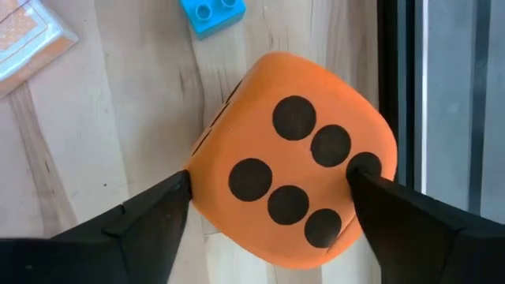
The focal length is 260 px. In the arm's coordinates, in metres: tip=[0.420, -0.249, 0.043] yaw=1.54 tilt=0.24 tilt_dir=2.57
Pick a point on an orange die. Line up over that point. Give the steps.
Orange die: at (293, 162)
Spot straight below the gripper: (275, 184)
Error right in the picture ≈ 0.005 m
Error up in the picture ≈ 0.012 m
Picture right, in the arm's axes = (cos(yaw), sin(yaw)) = (cos(1.54), sin(1.54)) = (0.031, 1.000)
Picture up, in the arm's axes = (-sin(yaw), cos(yaw)) = (-1.000, 0.031)
Move = error right × picture right + error up × picture up = 0.005 × (0.031, 1.000) + 0.012 × (-1.000, 0.031) = (-0.012, 0.005) m
Goal = tip + move = (0.420, -0.249) + (-0.012, 0.005) = (0.408, -0.244) m
Distance to move = √((-0.012)² + 0.005²) = 0.013 m
Lined up already (within 0.02 m)? 0.013 < 0.02, so yes
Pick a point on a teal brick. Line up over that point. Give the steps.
Teal brick: at (214, 13)
Spot straight below the gripper: (275, 184)
Error right in the picture ≈ -0.024 m
Error up in the picture ≈ 0.077 m
Picture right, in the arm's axes = (cos(yaw), sin(yaw)) = (cos(1.54), sin(1.54)) = (0.031, 1.000)
Picture up, in the arm's axes = (-sin(yaw), cos(yaw)) = (-1.000, 0.031)
Move = error right × picture right + error up × picture up = -0.024 × (0.031, 1.000) + 0.077 × (-1.000, 0.031) = (-0.078, -0.022) m
Goal = tip + move = (0.420, -0.249) + (-0.078, -0.022) = (0.342, -0.271) m
Distance to move = √((-0.078)² + (-0.022)²) = 0.081 m
Lined up already (within 0.02 m)? 0.081 ≥ 0.02, so no
